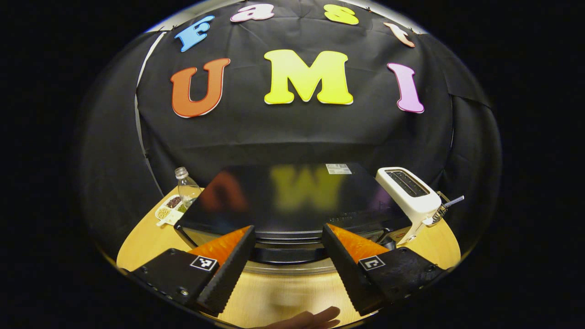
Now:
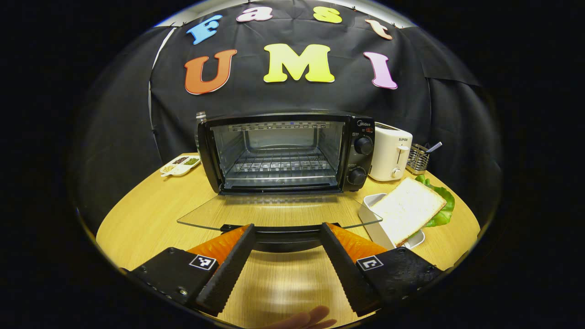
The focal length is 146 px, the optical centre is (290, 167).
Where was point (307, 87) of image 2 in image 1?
[318, 112]
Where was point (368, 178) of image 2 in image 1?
hidden
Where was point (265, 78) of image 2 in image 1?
[266, 99]
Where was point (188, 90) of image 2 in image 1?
[176, 111]
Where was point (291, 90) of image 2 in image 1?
[299, 115]
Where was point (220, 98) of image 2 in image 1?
[213, 123]
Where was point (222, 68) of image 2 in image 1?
[213, 84]
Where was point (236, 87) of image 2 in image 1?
[231, 109]
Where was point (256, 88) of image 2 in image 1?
[255, 112]
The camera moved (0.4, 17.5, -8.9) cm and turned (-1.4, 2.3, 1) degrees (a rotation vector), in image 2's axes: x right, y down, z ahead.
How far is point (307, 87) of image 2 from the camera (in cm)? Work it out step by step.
In image 1: (318, 112)
Lens distortion: too large to triangulate
Depth ≈ 57.9 cm
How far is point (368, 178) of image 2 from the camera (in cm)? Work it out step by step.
In image 1: hidden, so can't triangulate
Depth ≈ 37.6 cm
